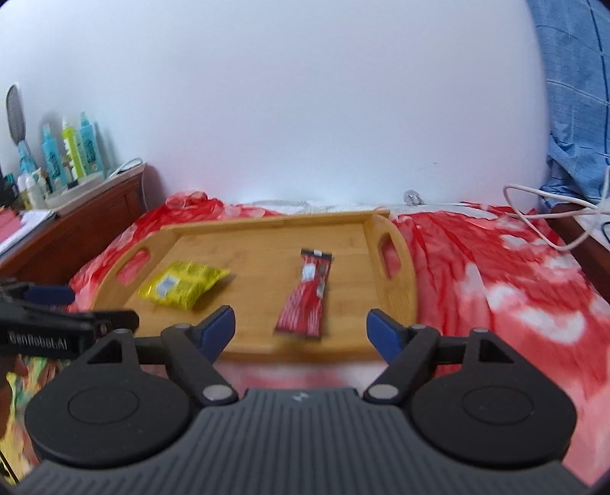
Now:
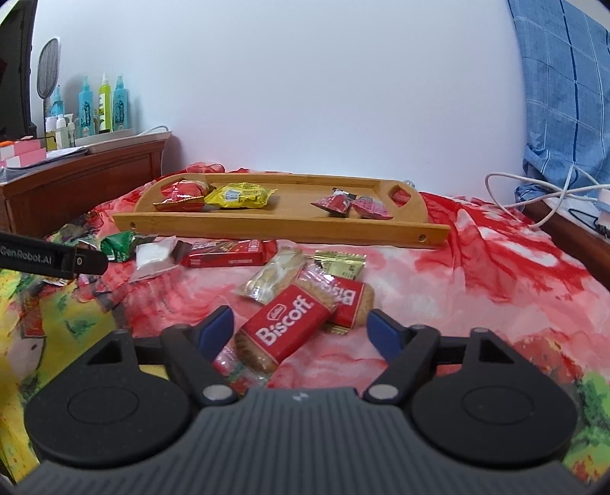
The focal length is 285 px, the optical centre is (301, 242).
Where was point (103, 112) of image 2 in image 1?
[71, 157]
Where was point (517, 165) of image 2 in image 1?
[539, 158]
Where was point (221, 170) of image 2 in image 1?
[203, 201]
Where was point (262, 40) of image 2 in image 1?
[219, 45]
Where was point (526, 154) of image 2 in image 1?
[550, 150]
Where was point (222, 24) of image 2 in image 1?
[174, 34]
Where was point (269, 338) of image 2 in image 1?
out of view
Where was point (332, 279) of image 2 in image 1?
hidden
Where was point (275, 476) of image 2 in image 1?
on the gripper
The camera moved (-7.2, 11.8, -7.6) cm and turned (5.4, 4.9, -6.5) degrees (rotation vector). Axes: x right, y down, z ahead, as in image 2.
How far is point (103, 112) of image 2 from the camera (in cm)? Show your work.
Same point in image 1: (71, 157)
Lens distortion: too large to triangulate
Depth by eye ≈ 58.2 cm
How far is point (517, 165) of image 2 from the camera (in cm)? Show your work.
Same point in image 1: (539, 158)
Lens distortion: too large to triangulate
Depth by eye ≈ 55.2 cm
